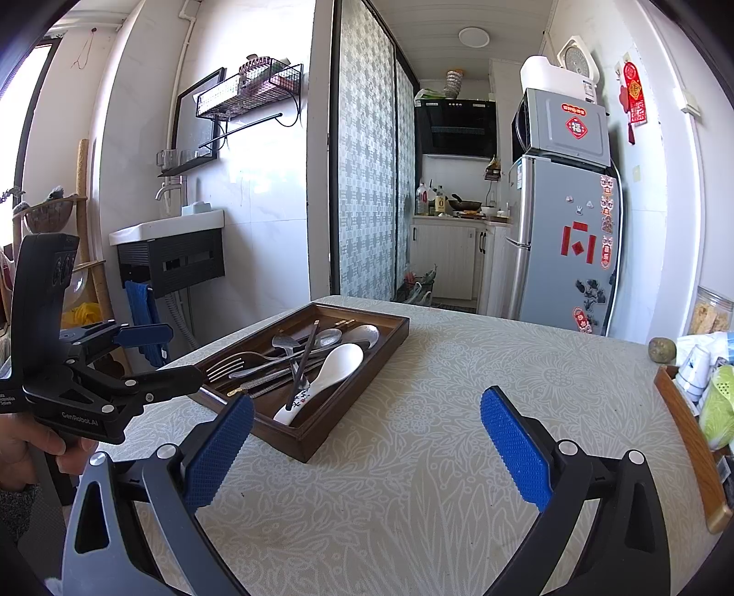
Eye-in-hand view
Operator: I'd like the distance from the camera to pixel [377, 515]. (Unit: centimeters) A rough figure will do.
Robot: 15
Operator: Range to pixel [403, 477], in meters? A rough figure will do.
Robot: 0.19
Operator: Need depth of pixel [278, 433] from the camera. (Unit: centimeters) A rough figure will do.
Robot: 20
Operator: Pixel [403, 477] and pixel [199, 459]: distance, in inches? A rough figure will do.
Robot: 7
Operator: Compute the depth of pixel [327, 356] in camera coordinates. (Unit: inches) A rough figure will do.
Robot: 13
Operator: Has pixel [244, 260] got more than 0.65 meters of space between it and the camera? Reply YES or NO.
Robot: YES
